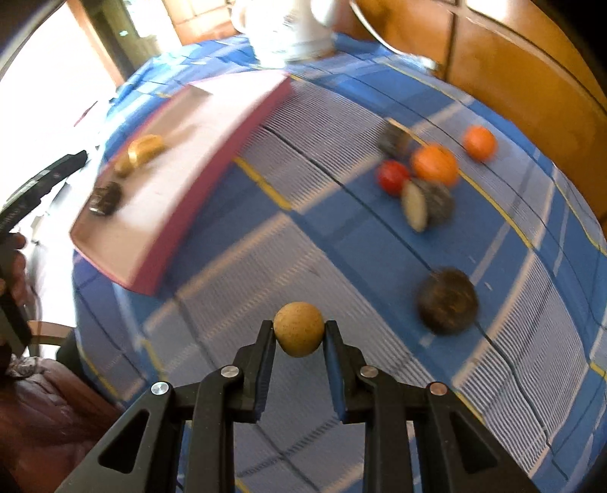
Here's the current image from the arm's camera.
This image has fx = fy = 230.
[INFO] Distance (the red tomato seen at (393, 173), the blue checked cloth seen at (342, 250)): 2.8 inches
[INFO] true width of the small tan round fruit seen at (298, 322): 0.9 inches
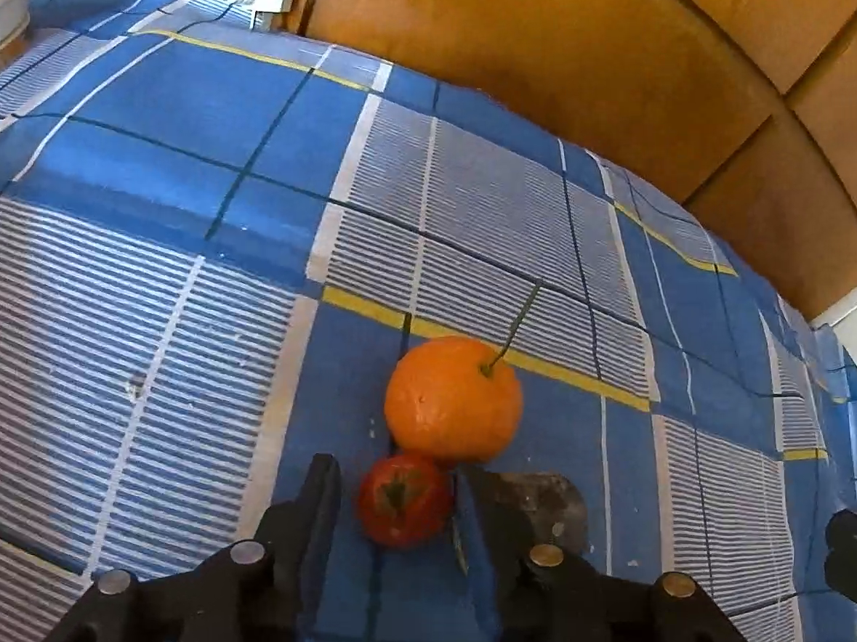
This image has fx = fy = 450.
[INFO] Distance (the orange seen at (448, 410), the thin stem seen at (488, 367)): 0.7 inches
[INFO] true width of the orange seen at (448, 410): 1.6 inches
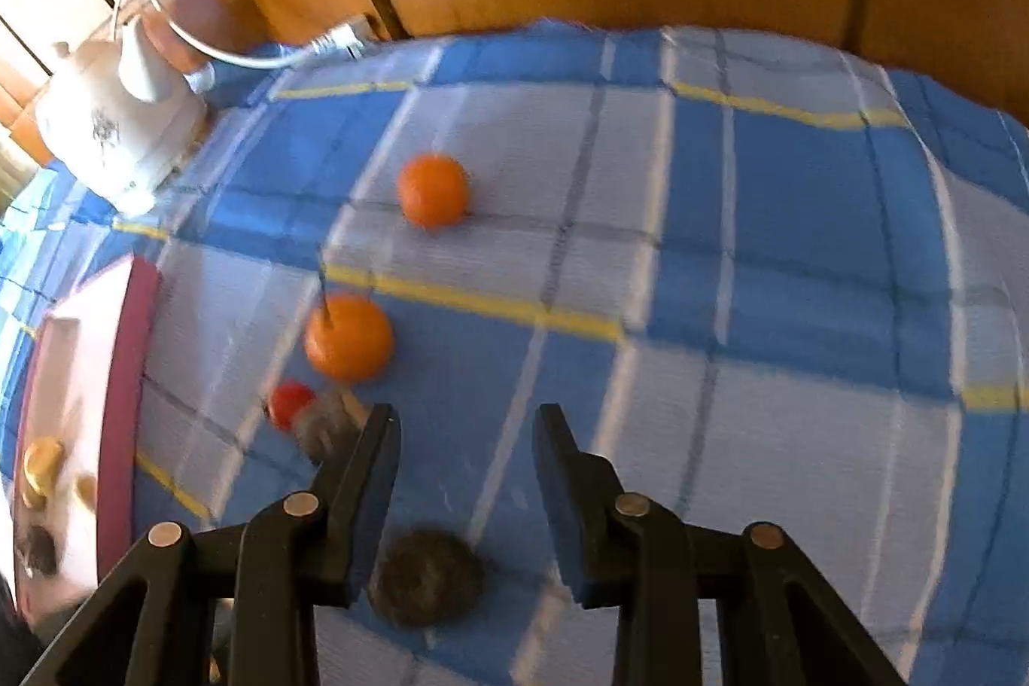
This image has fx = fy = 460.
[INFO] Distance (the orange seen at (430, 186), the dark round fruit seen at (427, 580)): 6.7 inches
